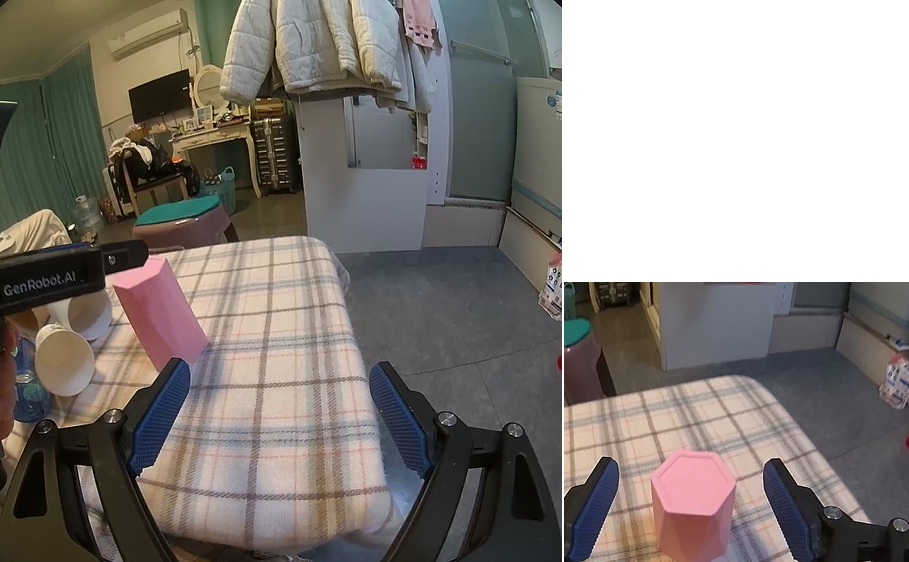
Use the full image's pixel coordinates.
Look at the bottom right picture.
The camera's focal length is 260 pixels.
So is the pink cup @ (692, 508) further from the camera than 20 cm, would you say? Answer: nope
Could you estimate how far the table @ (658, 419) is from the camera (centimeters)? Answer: around 32.1 cm
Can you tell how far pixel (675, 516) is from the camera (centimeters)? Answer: around 14.1 cm
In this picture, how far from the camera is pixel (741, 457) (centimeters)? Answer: around 29.6 cm
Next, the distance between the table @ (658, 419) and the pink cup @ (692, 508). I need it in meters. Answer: around 0.202 m
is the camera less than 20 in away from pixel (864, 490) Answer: nope
